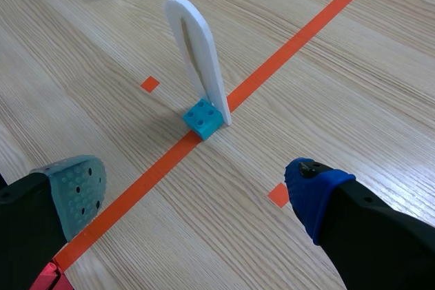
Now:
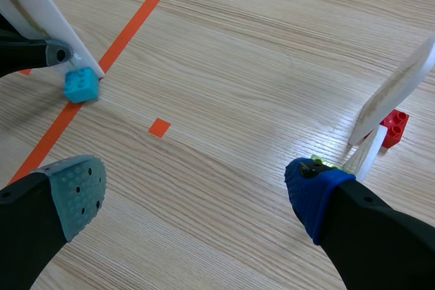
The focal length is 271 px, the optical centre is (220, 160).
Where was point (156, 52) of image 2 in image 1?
[291, 105]
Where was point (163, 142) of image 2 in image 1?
[283, 215]
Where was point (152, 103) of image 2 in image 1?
[277, 163]
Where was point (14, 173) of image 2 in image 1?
[116, 197]
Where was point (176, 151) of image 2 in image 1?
[295, 230]
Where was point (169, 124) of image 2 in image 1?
hidden
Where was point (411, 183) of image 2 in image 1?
out of view
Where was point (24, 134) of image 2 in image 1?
[134, 157]
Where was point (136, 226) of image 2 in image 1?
out of view
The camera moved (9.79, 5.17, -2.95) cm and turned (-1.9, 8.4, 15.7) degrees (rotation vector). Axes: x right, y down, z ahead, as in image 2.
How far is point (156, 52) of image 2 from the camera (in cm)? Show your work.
Match in image 1: (291, 105)
Lens distortion: small
With the camera's turn undone = (291, 105) rotated by (1.9, -8.4, -15.7) degrees = (232, 85)
Disparity in x = 232 − 156 = 76 px
Pixels from centre = 232 − 220 = 12 px
Depth = (focal length × move right − pixels from centre × move ahead) ÷ disparity = (271 × 9.79 − 12 × (-2.95)) ÷ 76 = (2653.09 − (-35.4)) ÷ 76 = 2688.49 ÷ 76 = 35.4 cm
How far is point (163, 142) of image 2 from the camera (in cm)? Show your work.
Match in image 1: (283, 215)
Lens distortion: small
With the camera's turn undone = (283, 215) rotated by (1.9, -8.4, -15.7) degrees = (253, 191)
Disparity in x = 253 − 163 = 90 px
Pixels from centre = 253 − 220 = 33 px
Depth = (focal length × move right − pixels from centre × move ahead) ÷ disparity = (271 × 9.79 − 33 × (-2.95)) ÷ 90 = (2653.09 − (-97.35)) ÷ 90 = 2750.44 ÷ 90 = 30.6 cm
